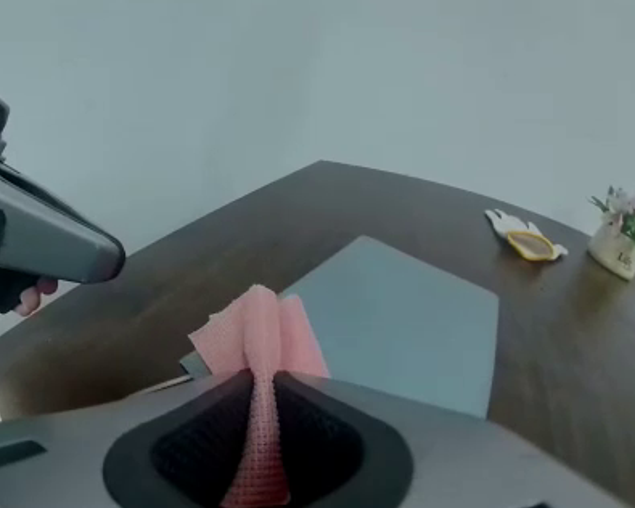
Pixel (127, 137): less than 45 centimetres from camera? no
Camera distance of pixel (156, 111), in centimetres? roughly 61.6 centimetres
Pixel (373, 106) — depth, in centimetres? roughly 63.3 centimetres
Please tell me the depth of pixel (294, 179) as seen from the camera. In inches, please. roughly 21.1 inches
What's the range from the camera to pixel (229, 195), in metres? roughly 0.922 metres
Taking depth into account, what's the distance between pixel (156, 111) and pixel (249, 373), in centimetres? roughly 88.3 centimetres
